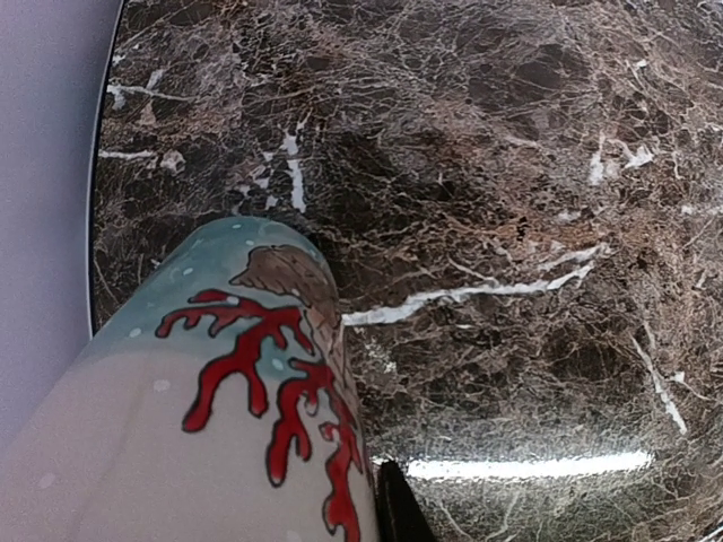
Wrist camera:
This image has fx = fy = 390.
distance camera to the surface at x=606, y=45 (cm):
15.1
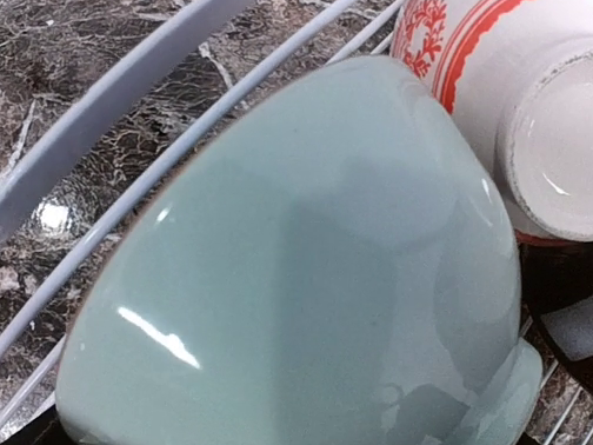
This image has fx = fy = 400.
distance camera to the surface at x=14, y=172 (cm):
14.6
